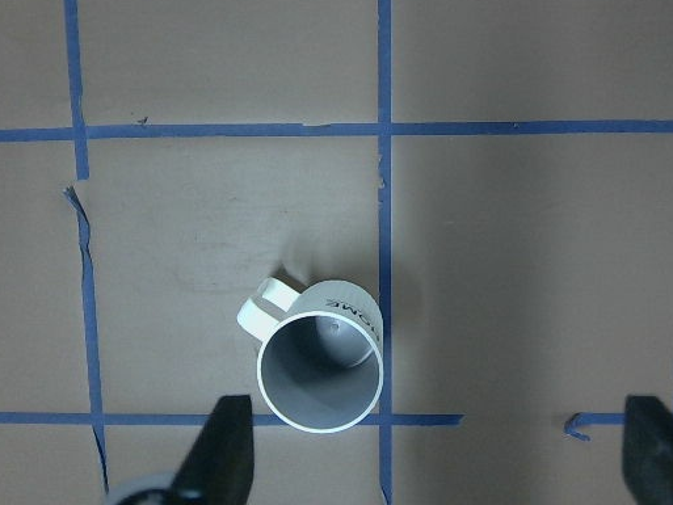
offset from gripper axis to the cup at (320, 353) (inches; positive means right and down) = [-2.6, 4.3]
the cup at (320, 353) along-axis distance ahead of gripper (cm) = 32.4
